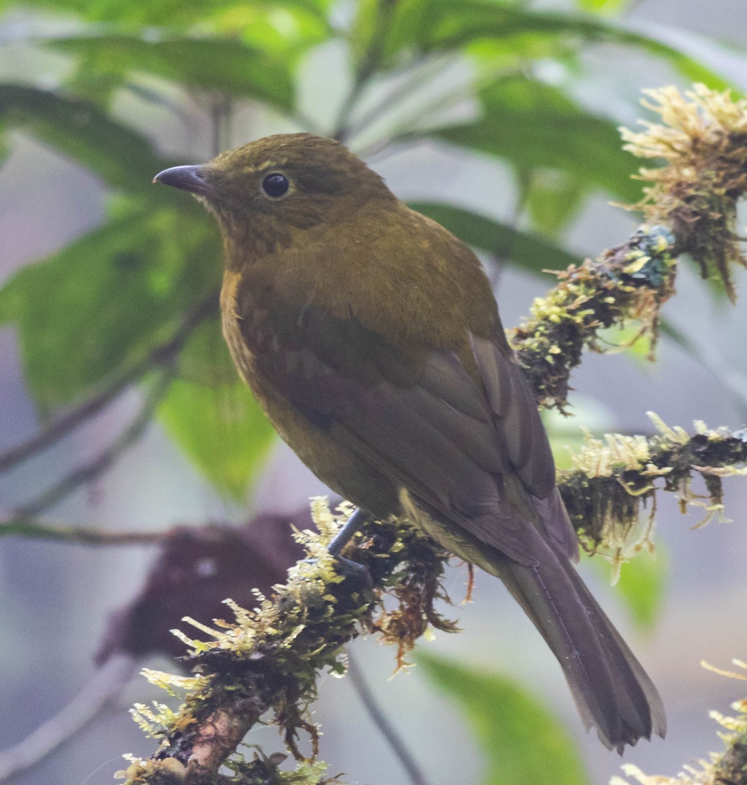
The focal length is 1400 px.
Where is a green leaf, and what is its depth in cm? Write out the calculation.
Pixel: (190, 63)
Endpoints: (46, 42), (291, 79)
Size in pixels = √((291 - 46)² + (79 - 42)²) = 248 px
Actual size ≈ 7.7 cm
Depth = focal length × actual size / size in pixels = 1400 × 7.7 / 248 = 43.5 cm
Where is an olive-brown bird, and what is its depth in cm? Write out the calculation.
Pixel: (405, 388)
Endpoints: (235, 152), (649, 736)
Size in pixels = √((649 - 235)² + (736 - 152)²) = 716 px
Actual size ≈ 17.5 cm
Depth = focal length × actual size / size in pixels = 1400 × 17.5 / 716 = 34.2 cm
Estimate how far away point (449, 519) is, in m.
0.322
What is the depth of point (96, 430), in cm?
52.0
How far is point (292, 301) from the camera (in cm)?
35.2
